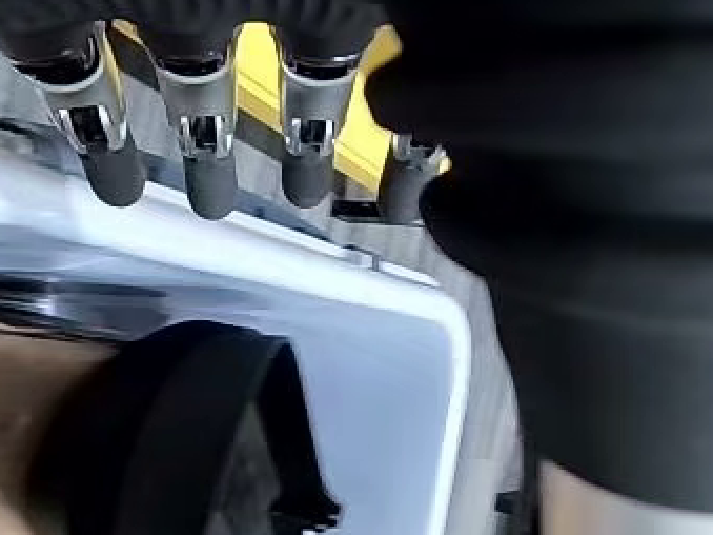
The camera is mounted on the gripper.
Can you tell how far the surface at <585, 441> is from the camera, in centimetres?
Estimated at 6.6 centimetres.
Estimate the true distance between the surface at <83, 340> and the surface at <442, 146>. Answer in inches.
~7.0 inches
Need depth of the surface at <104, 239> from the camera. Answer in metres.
It's roughly 0.153 metres from the lens.
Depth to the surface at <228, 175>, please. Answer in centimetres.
The surface at <228, 175> sits about 16.6 centimetres away.
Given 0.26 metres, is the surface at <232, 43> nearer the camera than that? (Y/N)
Y
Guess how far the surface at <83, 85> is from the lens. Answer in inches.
Estimated at 4.8 inches.
